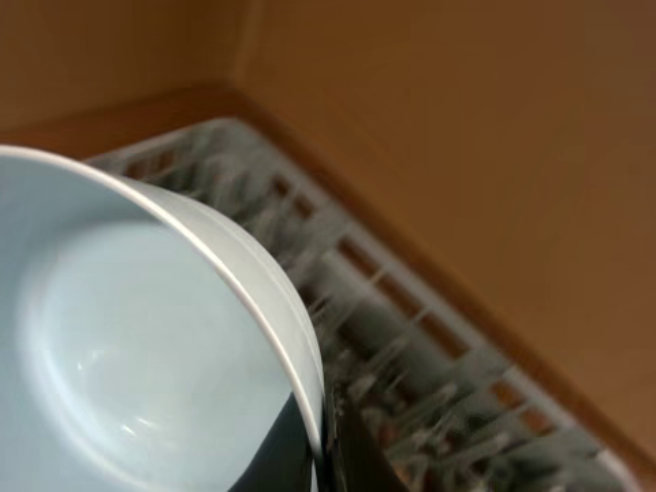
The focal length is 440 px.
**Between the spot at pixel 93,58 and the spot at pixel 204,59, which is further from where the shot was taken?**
The spot at pixel 204,59

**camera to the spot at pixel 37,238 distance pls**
About 0.117 m

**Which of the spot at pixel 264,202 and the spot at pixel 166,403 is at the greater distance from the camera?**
The spot at pixel 264,202

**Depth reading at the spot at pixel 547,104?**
About 0.429 m

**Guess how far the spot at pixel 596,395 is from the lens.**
About 0.536 m

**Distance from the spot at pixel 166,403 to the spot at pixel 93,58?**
About 0.466 m

